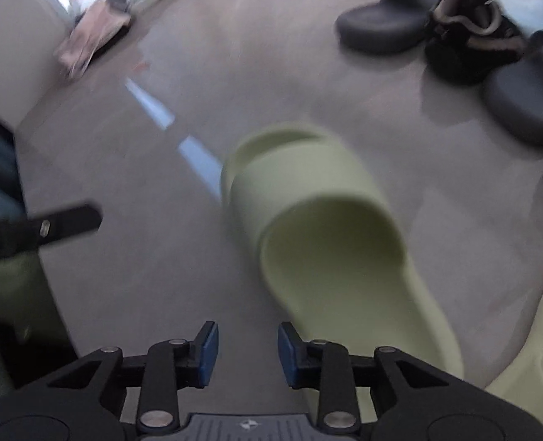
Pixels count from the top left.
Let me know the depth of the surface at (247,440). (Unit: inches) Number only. 1.8
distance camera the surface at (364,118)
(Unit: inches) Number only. 11.1
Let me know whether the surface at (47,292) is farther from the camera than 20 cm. yes
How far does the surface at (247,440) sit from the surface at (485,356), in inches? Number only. 8.1
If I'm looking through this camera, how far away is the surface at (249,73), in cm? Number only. 35.7
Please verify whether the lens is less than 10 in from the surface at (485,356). yes
